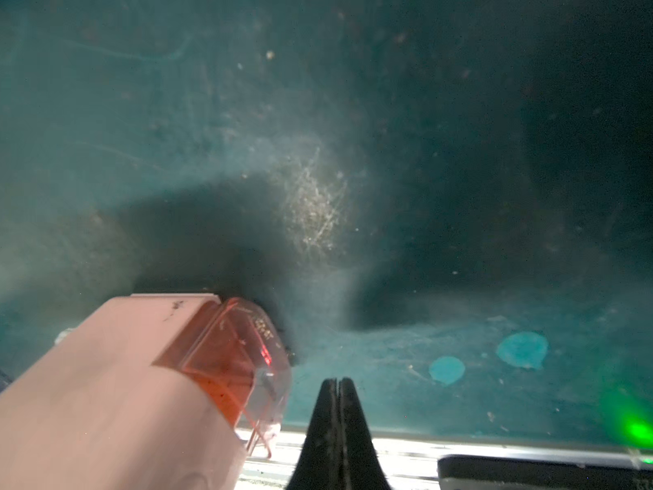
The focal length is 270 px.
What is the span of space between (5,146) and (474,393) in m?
0.199

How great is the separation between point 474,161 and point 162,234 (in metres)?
0.105

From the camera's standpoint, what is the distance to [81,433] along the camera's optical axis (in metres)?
0.068

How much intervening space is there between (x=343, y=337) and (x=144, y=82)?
0.338 ft

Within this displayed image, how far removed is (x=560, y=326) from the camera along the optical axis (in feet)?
0.292

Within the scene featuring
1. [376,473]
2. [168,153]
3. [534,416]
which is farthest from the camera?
[534,416]

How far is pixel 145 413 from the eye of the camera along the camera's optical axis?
6.8 cm

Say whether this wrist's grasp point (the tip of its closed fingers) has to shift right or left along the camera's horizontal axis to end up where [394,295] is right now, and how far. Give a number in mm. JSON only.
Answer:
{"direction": "right", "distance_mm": 23}

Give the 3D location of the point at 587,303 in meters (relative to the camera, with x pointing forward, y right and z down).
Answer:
(0.083, 0.079, 0.016)

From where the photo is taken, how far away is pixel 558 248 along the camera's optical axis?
75mm

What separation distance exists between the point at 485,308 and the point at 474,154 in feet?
0.163

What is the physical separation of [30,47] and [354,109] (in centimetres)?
9.2

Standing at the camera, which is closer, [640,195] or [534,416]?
[640,195]

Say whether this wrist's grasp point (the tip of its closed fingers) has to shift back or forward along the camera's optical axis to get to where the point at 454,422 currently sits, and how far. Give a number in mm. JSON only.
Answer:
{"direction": "forward", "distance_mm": 35}

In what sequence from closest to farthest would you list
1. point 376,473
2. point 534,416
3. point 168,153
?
point 376,473 < point 168,153 < point 534,416

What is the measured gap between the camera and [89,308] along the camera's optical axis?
0.471ft

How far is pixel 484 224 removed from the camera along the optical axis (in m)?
0.076

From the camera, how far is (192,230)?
0.099 metres

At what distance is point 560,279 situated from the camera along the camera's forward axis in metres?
0.080

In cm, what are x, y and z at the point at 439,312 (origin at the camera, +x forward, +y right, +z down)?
(9.6, 3.9, 2.2)

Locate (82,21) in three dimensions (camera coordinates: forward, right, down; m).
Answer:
(0.069, -0.062, -0.053)

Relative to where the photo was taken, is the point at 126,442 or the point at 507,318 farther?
the point at 507,318

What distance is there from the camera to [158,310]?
0.322ft

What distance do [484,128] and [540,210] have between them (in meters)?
0.026

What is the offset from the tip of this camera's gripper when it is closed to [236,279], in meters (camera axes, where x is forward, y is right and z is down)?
(0.012, -0.036, -0.037)

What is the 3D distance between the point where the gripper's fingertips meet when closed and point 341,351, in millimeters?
25
